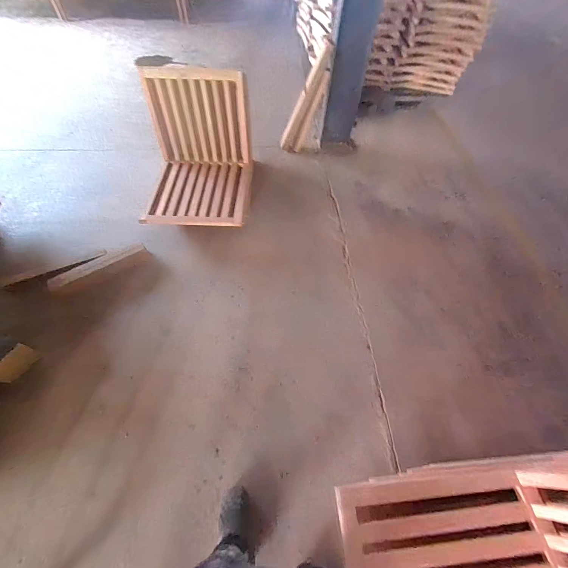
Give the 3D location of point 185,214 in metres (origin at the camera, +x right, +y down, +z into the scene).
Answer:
(-0.562, -0.400, 1.584)

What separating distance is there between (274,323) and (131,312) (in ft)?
2.81

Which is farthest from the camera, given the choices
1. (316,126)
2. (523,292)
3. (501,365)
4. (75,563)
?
(316,126)

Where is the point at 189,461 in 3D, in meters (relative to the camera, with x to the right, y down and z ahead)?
(-0.403, 0.759, 1.182)

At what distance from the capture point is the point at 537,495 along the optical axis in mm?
804

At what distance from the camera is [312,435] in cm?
124.1

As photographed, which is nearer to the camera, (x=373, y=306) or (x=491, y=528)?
(x=491, y=528)

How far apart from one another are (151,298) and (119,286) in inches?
8.06

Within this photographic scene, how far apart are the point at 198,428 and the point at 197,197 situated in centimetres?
125.0

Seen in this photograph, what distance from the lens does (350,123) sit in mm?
2006

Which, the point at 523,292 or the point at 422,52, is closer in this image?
the point at 523,292

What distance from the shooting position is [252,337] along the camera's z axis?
148.9 cm

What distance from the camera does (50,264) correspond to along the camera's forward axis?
1.61 metres

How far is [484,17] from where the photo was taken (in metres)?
1.85

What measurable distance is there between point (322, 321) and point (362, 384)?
1.251ft

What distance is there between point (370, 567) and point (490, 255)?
1.89 meters

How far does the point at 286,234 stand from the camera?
5.749 ft

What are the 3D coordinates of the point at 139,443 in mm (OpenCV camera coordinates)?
(-641, 708, 1229)

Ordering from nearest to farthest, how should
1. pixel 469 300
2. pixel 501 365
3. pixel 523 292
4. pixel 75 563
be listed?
pixel 75 563
pixel 501 365
pixel 469 300
pixel 523 292

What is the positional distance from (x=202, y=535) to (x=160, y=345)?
2.790ft

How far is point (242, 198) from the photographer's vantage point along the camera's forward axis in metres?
1.72

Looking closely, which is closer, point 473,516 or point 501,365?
point 473,516

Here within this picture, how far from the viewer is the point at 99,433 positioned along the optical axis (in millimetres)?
1249
